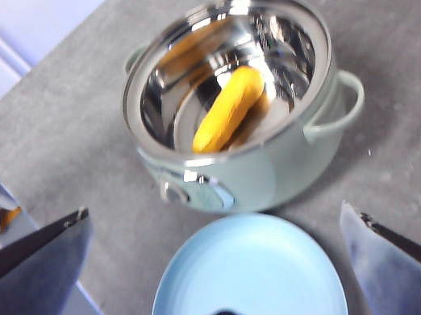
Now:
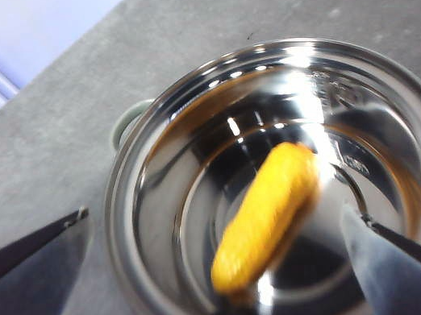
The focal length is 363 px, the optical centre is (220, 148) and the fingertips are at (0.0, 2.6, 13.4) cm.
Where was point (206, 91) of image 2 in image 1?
[190, 31]
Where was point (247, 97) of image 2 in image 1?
[219, 40]
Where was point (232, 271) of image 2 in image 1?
[204, 142]
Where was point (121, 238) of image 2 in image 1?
[133, 118]
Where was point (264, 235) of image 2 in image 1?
[225, 121]
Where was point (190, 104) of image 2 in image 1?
[181, 40]
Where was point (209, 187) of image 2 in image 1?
[194, 104]
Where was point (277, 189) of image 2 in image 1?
[234, 94]
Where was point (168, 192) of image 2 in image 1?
[166, 104]
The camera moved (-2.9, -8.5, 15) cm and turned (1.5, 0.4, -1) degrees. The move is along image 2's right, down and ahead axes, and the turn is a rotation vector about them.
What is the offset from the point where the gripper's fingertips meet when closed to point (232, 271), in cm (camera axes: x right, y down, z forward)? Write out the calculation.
In image 1: (204, 142)
Lens distortion: small
With the camera's turn undone = (204, 142) rotated by (-1.5, -0.4, 1) degrees = (201, 151)
Shift in y = 151 − 271 = -120 px
Pixels from centre = 151 − 148 = 3 px
Depth = (focal length × move down − pixels from centre × move ahead) ÷ shift = (363 × (-8.5) − 3 × 15) ÷ (-120) = (-3085.5 − 45) ÷ (-120) = -3130.5 ÷ (-120) = 26.1 cm
Right of the camera = (x − centre x) × depth ÷ focal length = (232 − 220) × 26.1 ÷ 363 = 0.9 cm
Down from the camera = (y − centre y) × depth ÷ focal length = (271 − 148) × 26.1 ÷ 363 = 8.8 cm
From the fingertips = (right, down, depth) − fingertips = (0.9, 8.8, 26.1) − (0.0, 2.6, 13.4) = (0.9, 6.2, 12.7) cm
Between the fingers? no
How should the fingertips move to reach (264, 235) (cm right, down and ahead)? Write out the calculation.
In image 1: (225, 121)
Lens distortion: small
With the camera's turn undone = (225, 121) rotated by (-1.5, -0.4, 1) degrees = (223, 131)
Shift in y = 131 − 235 = -104 px
Pixels from centre = 131 − 148 = -17 px
Depth = (focal length × move down − pixels from centre × move ahead) ÷ shift = (363 × (-8.5) − (-17) × 15) ÷ (-104) = (-3085.5 − (-255)) ÷ (-104) = -2830.5 ÷ (-104) = 27.2 cm
Right of the camera = (x − centre x) × depth ÷ focal length = (264 − 220) × 27.2 ÷ 363 = 3.3 cm
Down from the camera = (y − centre y) × depth ÷ focal length = (235 − 148) × 27.2 ÷ 363 = 6.5 cm
From the fingertips = (right, down, depth) − fingertips = (3.3, 6.5, 27.2) − (0.0, 2.6, 13.4) = (3.3, 3.9, 13.8) cm
Between the fingers? no
